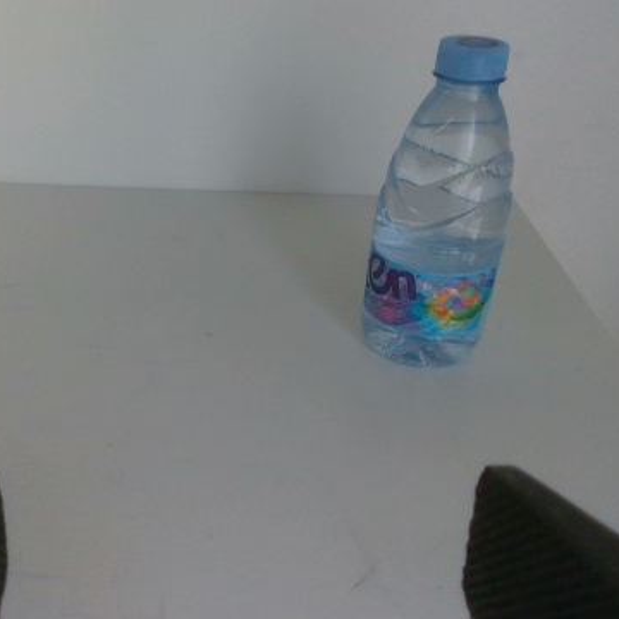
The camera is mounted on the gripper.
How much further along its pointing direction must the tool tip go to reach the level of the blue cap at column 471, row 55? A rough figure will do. 26 centimeters along the approach axis.
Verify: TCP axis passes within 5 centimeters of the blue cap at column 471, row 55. no
